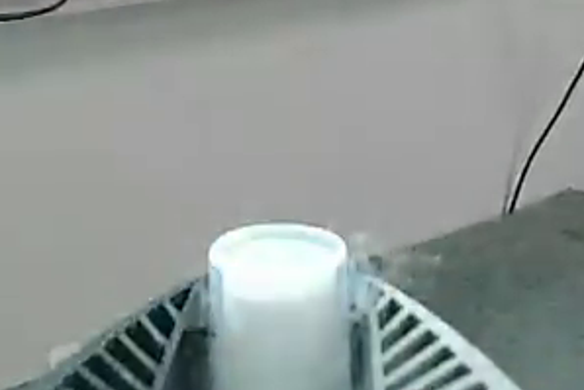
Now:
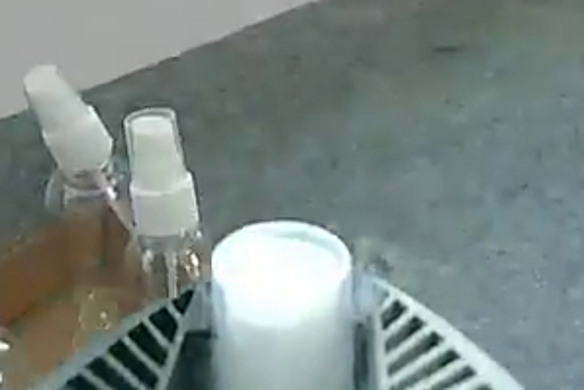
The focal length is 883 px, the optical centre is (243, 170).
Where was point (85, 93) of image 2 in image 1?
hidden
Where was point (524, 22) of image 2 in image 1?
[513, 306]
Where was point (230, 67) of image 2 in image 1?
hidden
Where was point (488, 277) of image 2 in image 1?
out of view
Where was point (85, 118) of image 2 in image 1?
out of view
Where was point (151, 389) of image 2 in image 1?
on the gripper
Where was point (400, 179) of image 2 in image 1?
out of view
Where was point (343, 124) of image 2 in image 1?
out of view
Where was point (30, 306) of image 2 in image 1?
out of view
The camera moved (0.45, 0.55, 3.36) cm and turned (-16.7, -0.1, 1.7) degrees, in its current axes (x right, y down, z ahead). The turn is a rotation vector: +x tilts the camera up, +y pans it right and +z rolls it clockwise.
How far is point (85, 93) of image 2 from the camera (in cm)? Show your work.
Match in image 1: hidden, so can't triangulate
Depth by eye ≈ 54.7 cm
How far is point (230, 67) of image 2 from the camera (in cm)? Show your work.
Match in image 1: hidden, so can't triangulate
Depth by eye ≈ 57.1 cm
